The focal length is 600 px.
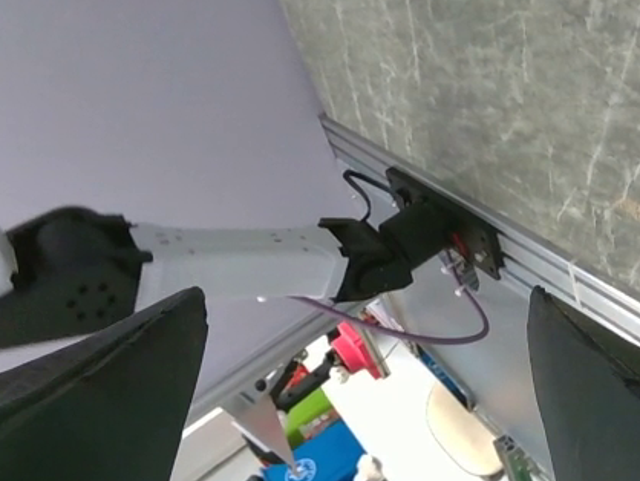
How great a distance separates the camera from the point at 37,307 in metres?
0.44

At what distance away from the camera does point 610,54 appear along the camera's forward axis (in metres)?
0.31

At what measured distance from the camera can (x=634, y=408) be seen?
7.8 centimetres

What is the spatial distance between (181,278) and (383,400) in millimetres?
1986

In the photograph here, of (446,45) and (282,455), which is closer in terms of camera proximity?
(446,45)

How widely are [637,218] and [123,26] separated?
610mm

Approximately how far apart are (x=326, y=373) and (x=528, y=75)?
137.4cm

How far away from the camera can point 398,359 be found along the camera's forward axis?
1686 mm

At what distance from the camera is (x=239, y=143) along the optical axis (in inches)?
33.13

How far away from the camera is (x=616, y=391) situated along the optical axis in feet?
0.28

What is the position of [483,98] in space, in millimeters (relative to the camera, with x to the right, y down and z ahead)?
(126, -109, 452)

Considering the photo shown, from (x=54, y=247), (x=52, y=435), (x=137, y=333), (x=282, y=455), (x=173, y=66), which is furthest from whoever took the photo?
(x=282, y=455)

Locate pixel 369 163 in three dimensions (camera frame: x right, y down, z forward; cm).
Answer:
(6.6, -10.2, 78.9)

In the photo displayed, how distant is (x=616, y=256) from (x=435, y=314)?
53.1 cm

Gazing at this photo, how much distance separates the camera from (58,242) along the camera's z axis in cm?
45.8

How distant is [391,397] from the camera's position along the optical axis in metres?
2.26

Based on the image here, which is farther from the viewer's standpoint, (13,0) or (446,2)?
(13,0)

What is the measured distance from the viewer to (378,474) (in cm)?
278.7

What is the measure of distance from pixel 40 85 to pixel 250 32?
25.5 cm

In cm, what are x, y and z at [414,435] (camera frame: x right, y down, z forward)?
(36.0, 74.3, 227.2)

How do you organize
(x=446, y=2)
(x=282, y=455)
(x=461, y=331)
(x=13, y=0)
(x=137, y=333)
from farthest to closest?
(x=282, y=455) → (x=461, y=331) → (x=13, y=0) → (x=446, y=2) → (x=137, y=333)

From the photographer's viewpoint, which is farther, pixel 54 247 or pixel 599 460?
pixel 54 247

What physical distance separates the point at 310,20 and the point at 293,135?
20.3 cm
